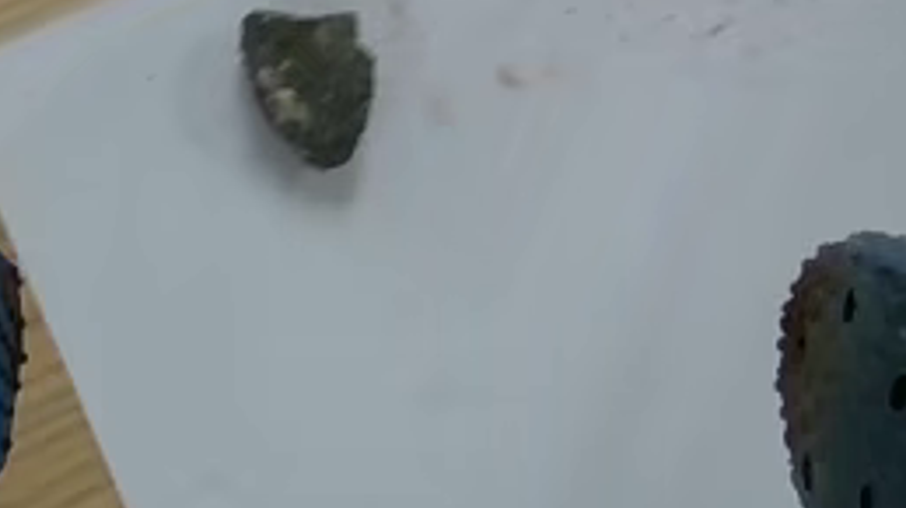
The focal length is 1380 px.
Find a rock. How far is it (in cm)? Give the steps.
Pixel: (313, 75)
Endpoints: (307, 19), (307, 159)
Size in the image = 159 - 19 = 140 px
True size ≈ 2.3 cm
Distance from the camera = focal length · true size / size in the image = 1380 · 2.3 / 140 = 22.7 cm
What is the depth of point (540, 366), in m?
0.231
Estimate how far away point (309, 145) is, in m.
0.226
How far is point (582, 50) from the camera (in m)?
0.241
